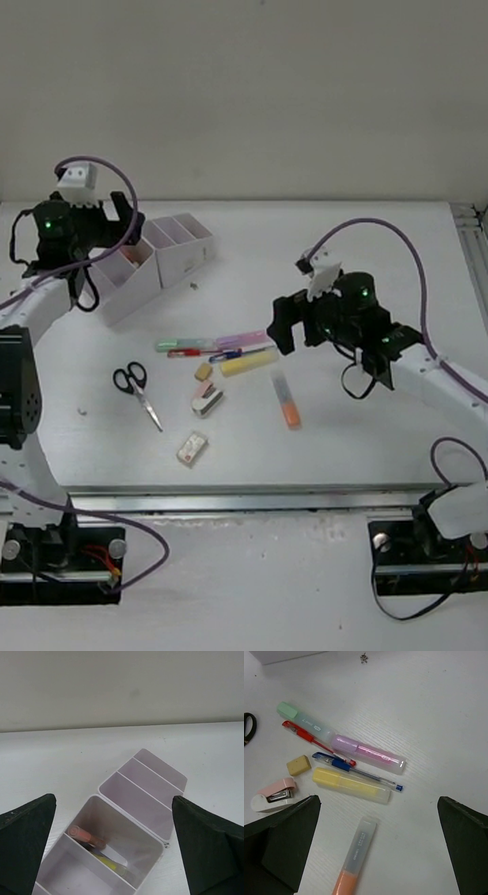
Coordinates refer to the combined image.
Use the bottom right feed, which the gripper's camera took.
Question: Could you tell me how far to the left or right the blue pen @ (356,771) is from the fingers in m?
Answer: 0.032 meters left

Question: how far sideways is the pink highlighter @ (369,753) from the tool tip
Measure in m.
Answer: 0.013 meters left

Question: Out of the pink-and-white stapler @ (272,796) and the orange highlighter @ (354,859), which is closer to the end effector?
Answer: the orange highlighter

Question: left or right for the yellow highlighter @ (351,784)
Answer: left

